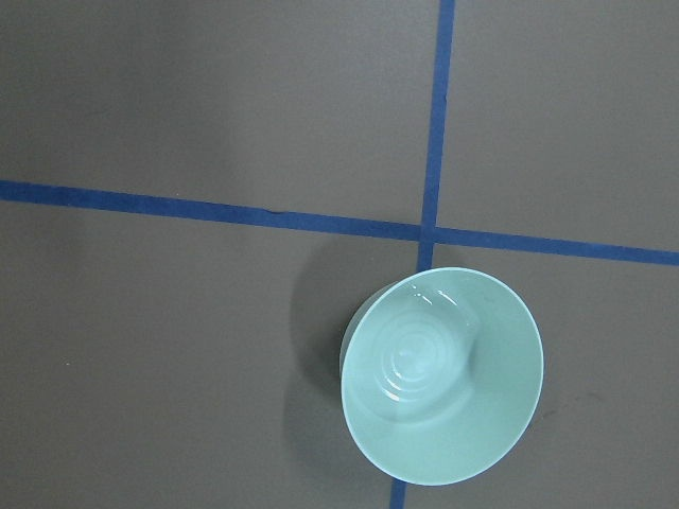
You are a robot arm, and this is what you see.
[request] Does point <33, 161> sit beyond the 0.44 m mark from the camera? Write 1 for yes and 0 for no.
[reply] 0
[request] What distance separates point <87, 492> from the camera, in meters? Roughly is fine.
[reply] 0.27 m.
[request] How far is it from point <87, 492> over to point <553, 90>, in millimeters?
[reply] 364 mm.
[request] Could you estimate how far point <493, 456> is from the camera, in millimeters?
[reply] 276 mm.
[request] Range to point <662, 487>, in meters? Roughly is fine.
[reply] 0.37 m.
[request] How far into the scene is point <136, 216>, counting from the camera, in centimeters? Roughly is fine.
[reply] 26 cm.
